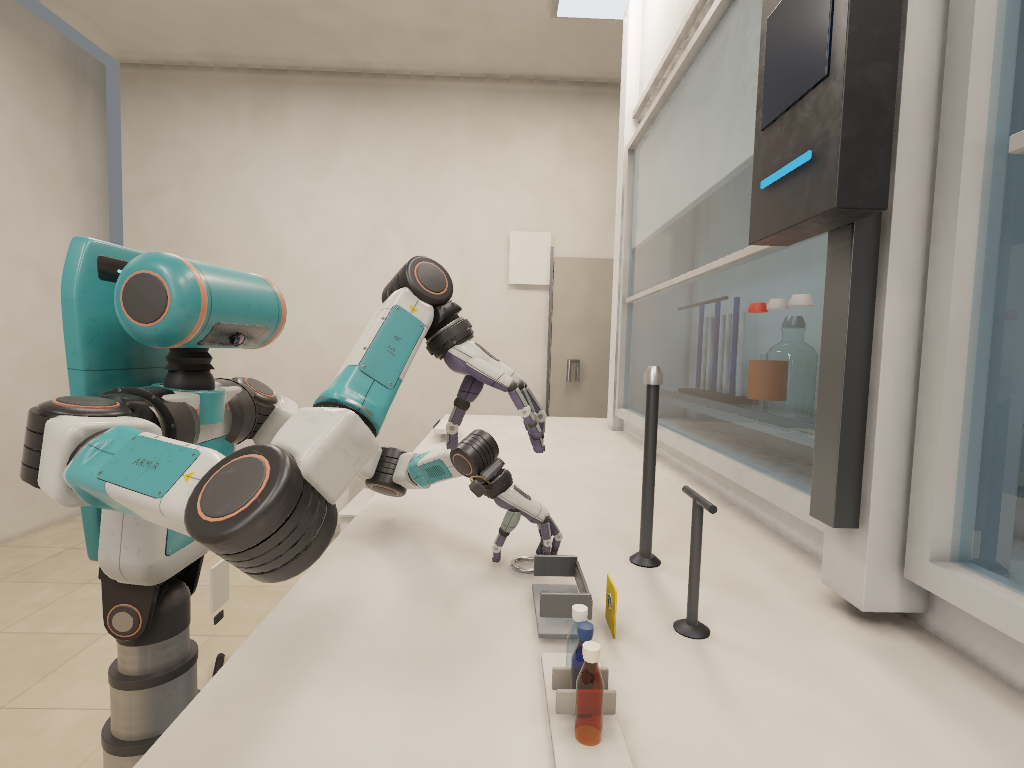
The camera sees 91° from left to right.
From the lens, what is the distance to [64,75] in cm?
341.4

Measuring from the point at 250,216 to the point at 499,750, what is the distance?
4.002m

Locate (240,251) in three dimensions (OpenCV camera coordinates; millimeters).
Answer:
(-1980, -966, 3673)

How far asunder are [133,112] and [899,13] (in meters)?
4.594

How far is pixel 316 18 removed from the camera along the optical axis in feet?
9.937

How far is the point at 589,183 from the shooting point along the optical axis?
369.3 centimetres

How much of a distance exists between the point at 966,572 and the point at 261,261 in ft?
13.250

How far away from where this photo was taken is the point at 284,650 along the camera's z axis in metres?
0.659

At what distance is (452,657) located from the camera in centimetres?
65.5

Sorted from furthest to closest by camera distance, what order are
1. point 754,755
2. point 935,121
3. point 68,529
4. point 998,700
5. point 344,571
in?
point 68,529 → point 344,571 → point 935,121 → point 998,700 → point 754,755

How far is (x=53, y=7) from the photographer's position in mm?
2996

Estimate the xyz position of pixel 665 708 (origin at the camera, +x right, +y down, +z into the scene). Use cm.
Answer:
(17.4, 36.8, 57.1)

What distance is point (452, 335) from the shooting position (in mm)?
620

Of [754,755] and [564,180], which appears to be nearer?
[754,755]

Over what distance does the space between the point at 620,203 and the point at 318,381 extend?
2481mm

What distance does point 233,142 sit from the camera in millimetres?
3622

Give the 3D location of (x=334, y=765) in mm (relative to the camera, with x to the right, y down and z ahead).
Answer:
(-169, 364, 481)

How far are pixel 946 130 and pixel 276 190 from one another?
3896 mm

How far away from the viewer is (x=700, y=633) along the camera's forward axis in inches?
28.27

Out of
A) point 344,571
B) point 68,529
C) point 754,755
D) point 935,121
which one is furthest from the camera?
point 68,529

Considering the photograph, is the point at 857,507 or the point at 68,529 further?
the point at 68,529

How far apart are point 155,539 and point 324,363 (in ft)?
10.381
